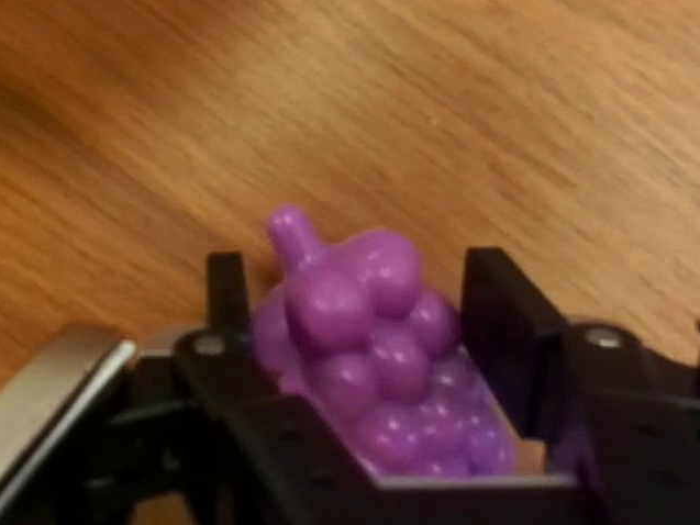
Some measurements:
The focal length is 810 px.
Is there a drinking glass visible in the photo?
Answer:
No, there is no drinking glass visible in the photo.
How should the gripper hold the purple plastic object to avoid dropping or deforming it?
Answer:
Gently but securely, from both sides.
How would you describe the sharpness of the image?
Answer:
Somewhat soft and slightly blurry.
Measure how far the brown wood-grain tabletop at (467, 101) and the surface at (274, 79) are from each other. (Unit: centimetres)
Answer:
About 4.9 centimeters.
